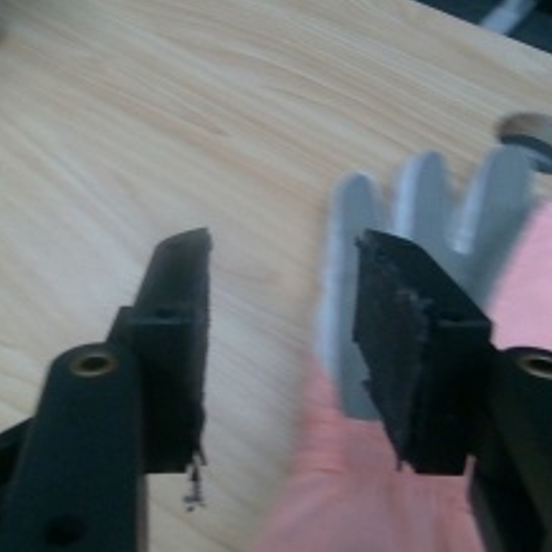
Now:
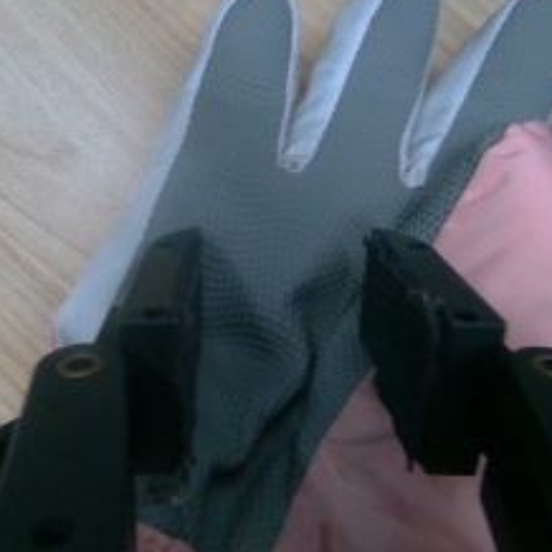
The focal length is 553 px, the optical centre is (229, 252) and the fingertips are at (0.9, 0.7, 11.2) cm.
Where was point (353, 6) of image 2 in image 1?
[398, 173]
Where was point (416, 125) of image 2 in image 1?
[450, 223]
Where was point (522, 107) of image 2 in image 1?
[516, 206]
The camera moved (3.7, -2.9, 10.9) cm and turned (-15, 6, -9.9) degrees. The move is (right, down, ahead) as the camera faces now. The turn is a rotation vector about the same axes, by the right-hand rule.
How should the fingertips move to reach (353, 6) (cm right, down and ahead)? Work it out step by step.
In image 1: (398, 173)
Lens distortion: small
Corrected for the turn = (398, 173) rotated by (15, -6, 9.9) degrees = (370, 49)
Disparity in y = 49 - 6 = 43 px
Pixels from centre = 49 - 252 = -203 px
Depth = (focal length * move down - pixels from centre * move ahead) / disparity = (553 * (-2.9) - (-203) * 10.9) / 43 = (-1603.7 - (-2212.7)) / 43 = 609 / 43 = 14.2 cm
Right of the camera = (x - centre x) * depth / focal length = (353 - 229) * 14.2 / 553 = 3.2 cm
Down from the camera = (y - centre y) * depth / focal length = (6 - 252) * 14.2 / 553 = -6.3 cm
From the fingertips = (right, down, depth) - fingertips = (3.2, -6.3, 14.2) - (0.9, 0.7, 11.2) = (2.3, -7.0, 3.0) cm
Between the fingers? no
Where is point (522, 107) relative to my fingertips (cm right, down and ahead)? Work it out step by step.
In image 1: (516, 206)
Lens distortion: small
Corrected for the turn = (516, 206) rotated by (15, -6, 9.9) degrees = (473, 107)
Disparity in x = 473 - 522 = -49 px
Pixels from centre = 473 - 229 = 244 px
Depth = (focal length * move right - pixels from centre * move ahead) / disparity = (553 * 3.7 - 244 * 10.9) / (-49) = (2046.1 - 2659.6) / (-49) = -613.5 / (-49) = 12.5 cm
Right of the camera = (x - centre x) * depth / focal length = (522 - 229) * 12.5 / 553 = 6.6 cm
Down from the camera = (y - centre y) * depth / focal length = (107 - 252) * 12.5 / 553 = -3.3 cm
From the fingertips = (right, down, depth) - fingertips = (6.6, -3.3, 12.5) - (0.9, 0.7, 11.2) = (5.7, -4.0, 1.3) cm
Between the fingers? no
